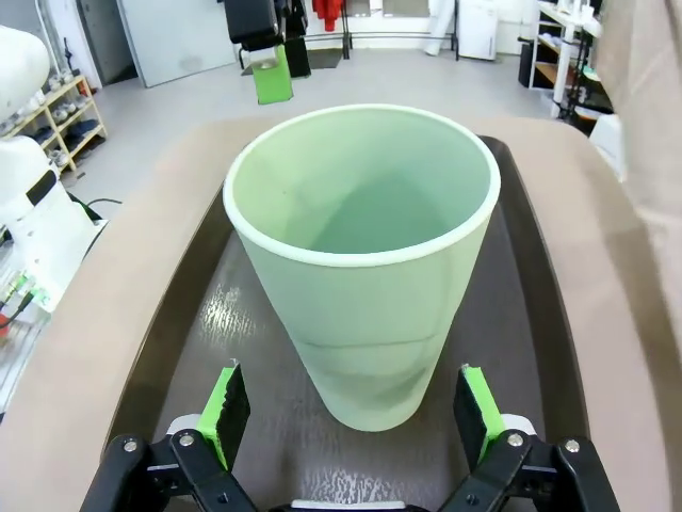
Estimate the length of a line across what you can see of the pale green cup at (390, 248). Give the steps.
True size ~ 10.6 cm
Edges: (322, 110), (441, 349)
Size in the image = sqrt((441 - 322)**2 + (349 - 110)**2) = 267 px
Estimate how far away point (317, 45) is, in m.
3.27
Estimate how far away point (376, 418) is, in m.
0.19
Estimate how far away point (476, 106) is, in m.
2.39
